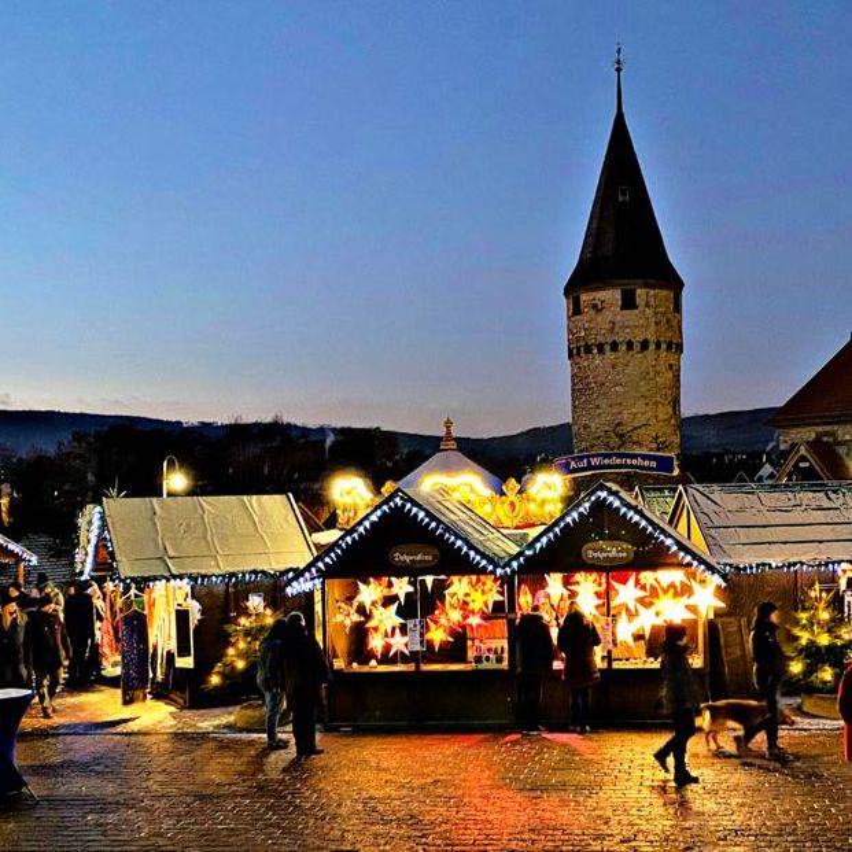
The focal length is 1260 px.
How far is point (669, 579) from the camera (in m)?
15.344
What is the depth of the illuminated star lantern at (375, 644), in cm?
1564.8
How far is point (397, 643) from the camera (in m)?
15.445
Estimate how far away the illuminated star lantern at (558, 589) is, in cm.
1543.8
